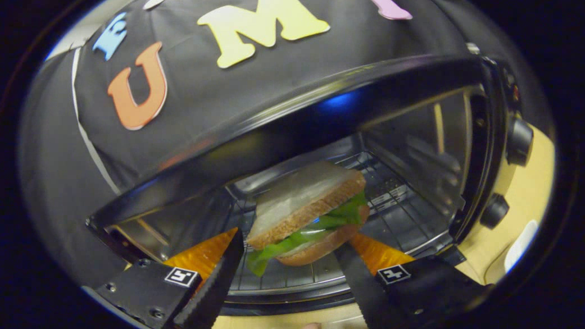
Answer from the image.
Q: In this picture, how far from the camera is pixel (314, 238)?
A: From the lens, pixel (314, 238) is about 112 mm away.
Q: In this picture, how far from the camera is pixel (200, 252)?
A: From the lens, pixel (200, 252) is about 98 mm away.
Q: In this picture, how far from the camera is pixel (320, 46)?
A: From the lens, pixel (320, 46) is about 413 mm away.
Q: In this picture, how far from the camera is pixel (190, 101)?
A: From the lens, pixel (190, 101) is about 447 mm away.
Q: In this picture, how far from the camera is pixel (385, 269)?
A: From the lens, pixel (385, 269) is about 71 mm away.
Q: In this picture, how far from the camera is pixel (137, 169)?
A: From the lens, pixel (137, 169) is about 548 mm away.
